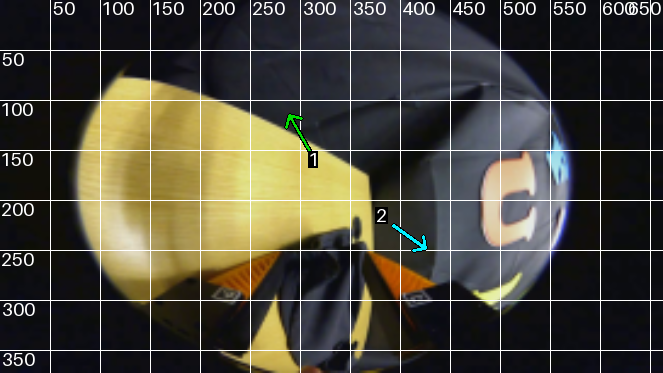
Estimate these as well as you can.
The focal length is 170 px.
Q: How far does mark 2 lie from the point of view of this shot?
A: About 384 mm
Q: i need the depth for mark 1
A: About 512 mm
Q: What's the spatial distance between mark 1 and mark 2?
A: About 642 mm
